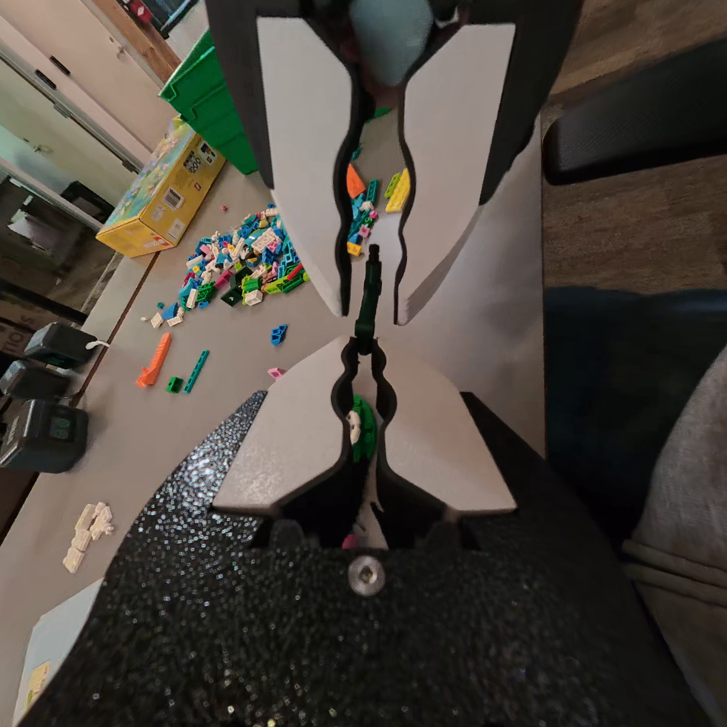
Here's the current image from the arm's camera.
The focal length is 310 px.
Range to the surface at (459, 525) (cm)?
6.2 cm
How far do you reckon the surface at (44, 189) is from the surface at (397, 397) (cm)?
448.1 cm
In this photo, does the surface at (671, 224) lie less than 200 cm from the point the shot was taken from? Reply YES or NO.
YES
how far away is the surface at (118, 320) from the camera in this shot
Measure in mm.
501 mm
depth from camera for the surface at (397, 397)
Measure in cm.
9.2 cm
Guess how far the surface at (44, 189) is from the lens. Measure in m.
2.909 m
